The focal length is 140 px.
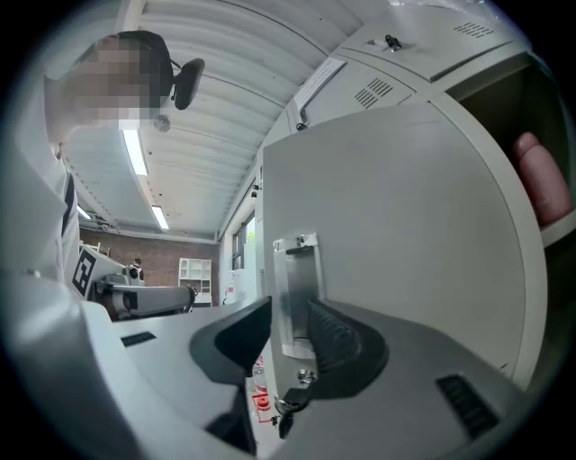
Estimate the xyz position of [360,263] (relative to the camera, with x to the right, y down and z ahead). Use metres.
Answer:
(0.054, 0.025, 0.097)

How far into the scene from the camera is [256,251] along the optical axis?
48.4 centimetres

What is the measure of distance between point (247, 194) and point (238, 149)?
0.76 metres

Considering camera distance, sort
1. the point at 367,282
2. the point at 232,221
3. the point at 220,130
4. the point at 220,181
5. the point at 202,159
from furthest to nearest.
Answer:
1. the point at 232,221
2. the point at 220,181
3. the point at 202,159
4. the point at 220,130
5. the point at 367,282

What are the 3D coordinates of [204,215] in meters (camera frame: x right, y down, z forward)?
(-2.191, -0.412, 3.125)

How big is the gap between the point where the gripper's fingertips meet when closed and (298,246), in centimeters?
4.3

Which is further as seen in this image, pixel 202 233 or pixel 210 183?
pixel 202 233

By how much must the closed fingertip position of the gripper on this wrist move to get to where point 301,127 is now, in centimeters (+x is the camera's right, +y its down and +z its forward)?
(3.4, -31.9, 19.0)

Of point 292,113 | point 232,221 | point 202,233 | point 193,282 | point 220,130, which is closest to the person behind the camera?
point 292,113

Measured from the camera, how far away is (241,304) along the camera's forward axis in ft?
0.29

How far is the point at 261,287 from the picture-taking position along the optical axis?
1.373 ft

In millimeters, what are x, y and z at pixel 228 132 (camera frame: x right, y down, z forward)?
(-783, -1244, 1397)

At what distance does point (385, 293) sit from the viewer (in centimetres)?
8.4

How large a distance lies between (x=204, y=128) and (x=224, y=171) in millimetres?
770

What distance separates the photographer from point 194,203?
2.60m

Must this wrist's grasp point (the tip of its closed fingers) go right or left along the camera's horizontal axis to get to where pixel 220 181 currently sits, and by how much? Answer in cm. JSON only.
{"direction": "left", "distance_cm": 124.4}

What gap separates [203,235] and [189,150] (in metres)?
3.22

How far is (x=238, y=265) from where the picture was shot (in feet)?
11.18

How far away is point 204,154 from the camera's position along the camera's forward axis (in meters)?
1.62

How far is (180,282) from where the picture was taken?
10.660 feet

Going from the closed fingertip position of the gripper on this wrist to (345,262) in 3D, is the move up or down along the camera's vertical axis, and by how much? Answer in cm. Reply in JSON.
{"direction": "up", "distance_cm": 2.8}

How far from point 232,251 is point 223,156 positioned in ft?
8.88

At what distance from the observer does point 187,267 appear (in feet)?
11.42

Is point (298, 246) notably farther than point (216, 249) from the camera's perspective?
No

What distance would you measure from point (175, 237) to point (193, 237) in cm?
56.2

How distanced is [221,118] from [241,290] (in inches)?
78.79

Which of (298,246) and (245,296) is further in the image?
(245,296)
